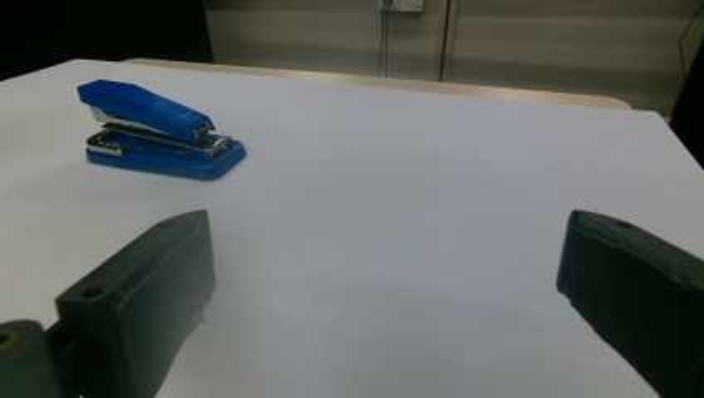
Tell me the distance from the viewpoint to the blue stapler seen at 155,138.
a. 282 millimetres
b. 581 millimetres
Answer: a. 282 millimetres
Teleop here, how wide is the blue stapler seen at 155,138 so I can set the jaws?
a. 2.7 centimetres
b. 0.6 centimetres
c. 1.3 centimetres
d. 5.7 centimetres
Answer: d. 5.7 centimetres
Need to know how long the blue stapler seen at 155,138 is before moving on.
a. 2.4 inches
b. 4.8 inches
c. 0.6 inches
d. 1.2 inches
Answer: b. 4.8 inches
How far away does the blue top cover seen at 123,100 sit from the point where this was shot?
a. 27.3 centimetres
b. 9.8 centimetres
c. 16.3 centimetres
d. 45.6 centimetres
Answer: a. 27.3 centimetres
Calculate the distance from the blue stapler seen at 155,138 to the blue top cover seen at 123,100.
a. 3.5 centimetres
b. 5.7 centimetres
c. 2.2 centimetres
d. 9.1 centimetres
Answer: a. 3.5 centimetres
